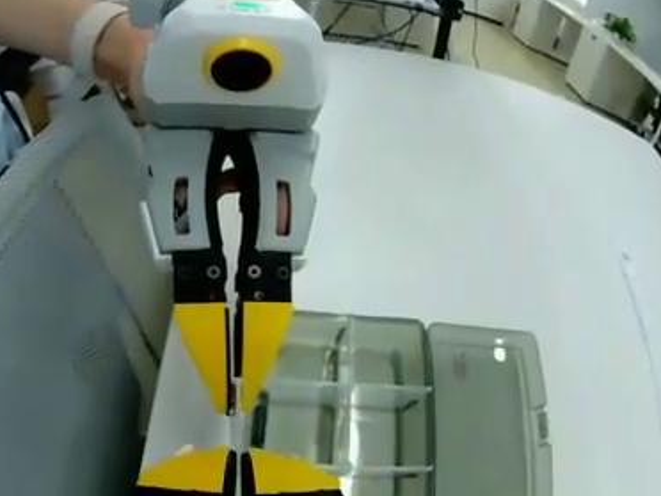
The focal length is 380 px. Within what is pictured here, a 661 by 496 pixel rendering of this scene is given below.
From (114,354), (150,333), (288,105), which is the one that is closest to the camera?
(288,105)

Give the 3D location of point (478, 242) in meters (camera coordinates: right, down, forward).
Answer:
(0.165, -0.008, 0.393)

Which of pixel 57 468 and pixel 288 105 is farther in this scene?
pixel 57 468

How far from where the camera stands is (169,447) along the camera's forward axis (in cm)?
22.3

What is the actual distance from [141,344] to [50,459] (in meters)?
0.14

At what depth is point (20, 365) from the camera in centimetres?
18.2

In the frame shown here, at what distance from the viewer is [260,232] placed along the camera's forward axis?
0.16m

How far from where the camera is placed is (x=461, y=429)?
24.1 cm

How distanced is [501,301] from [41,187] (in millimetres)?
413

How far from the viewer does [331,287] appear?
12.95 inches

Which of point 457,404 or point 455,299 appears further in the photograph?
point 455,299

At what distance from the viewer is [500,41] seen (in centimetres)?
345.4

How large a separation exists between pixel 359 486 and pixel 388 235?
0.767ft

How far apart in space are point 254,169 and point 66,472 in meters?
0.26

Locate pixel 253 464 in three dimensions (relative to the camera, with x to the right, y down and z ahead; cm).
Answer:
(-1.9, 6.0, 9.0)

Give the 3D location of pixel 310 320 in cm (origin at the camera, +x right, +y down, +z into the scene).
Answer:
(-1.4, 5.1, 26.0)

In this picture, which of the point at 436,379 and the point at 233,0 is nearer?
the point at 233,0

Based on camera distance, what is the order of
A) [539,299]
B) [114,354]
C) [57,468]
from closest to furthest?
[57,468] → [114,354] → [539,299]

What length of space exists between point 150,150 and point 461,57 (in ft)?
10.69

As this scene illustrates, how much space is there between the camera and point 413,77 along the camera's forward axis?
2.071 feet

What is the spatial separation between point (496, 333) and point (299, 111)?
0.24 m

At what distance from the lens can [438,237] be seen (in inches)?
15.22

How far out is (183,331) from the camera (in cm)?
13.8
